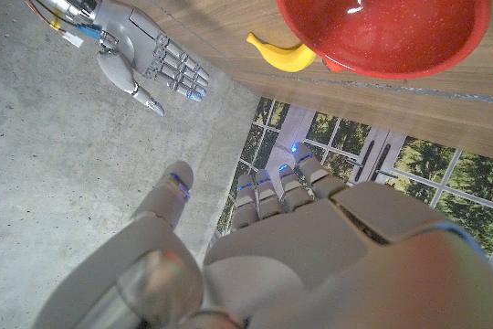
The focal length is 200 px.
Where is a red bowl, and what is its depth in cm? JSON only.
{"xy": [383, 37], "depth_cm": 21.5}
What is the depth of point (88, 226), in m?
0.799
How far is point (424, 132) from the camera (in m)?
0.478
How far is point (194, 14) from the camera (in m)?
0.467
